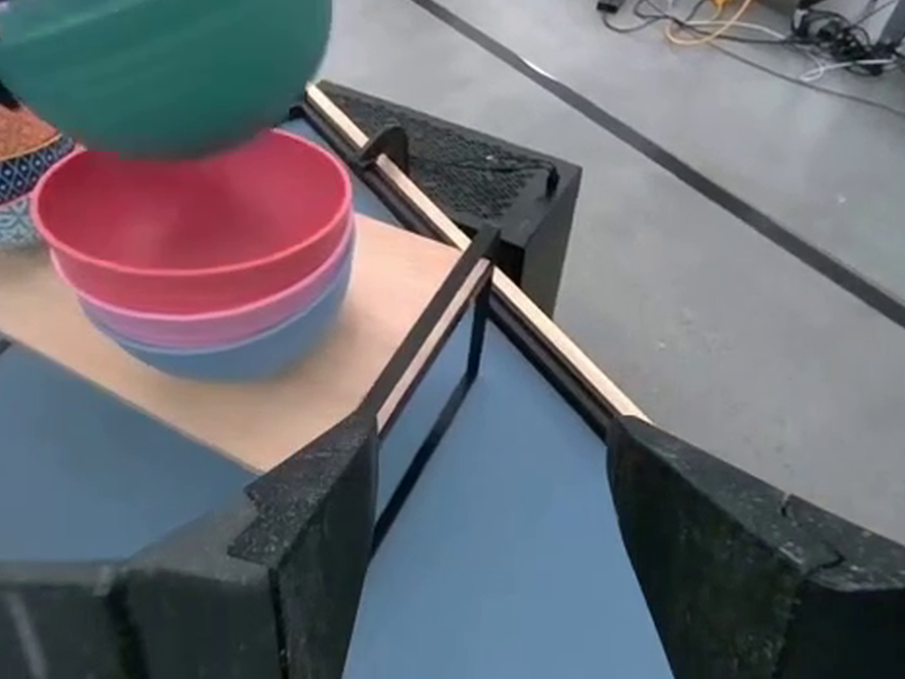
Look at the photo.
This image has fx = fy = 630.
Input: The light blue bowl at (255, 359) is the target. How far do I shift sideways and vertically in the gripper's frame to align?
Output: left by 10.5 cm and down by 7.1 cm
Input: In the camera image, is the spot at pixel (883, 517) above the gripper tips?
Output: no
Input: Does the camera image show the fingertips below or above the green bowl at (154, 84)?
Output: below
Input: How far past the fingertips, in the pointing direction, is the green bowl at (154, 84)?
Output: 13.7 cm
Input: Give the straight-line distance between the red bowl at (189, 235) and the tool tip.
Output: 32.0 cm
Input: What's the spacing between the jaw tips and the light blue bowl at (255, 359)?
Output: 24.3 cm
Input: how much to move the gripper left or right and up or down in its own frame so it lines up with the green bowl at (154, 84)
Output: left by 10.9 cm and up by 6.2 cm
